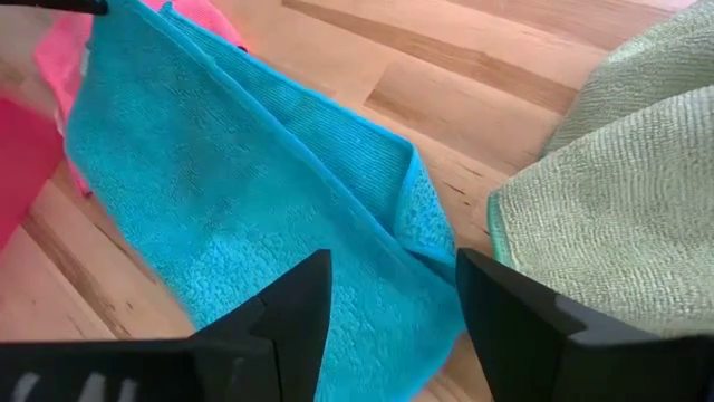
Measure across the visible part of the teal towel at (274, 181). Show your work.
Physical size ≈ 16.5 cm
Edges: (194, 322), (323, 97)
Size in the image = √((323 - 194)² + (322 - 97)²) = 259 px
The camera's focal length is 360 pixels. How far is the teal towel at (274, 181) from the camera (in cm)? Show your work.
Depth = focal length × physical size / size in the image = 360 × 16.5 / 259 = 22.9 cm
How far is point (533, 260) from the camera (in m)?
0.146
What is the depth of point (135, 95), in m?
0.277
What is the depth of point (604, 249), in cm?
14.0
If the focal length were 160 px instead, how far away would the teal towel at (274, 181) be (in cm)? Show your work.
Depth = focal length × physical size / size in the image = 160 × 16.5 / 259 = 10.2 cm
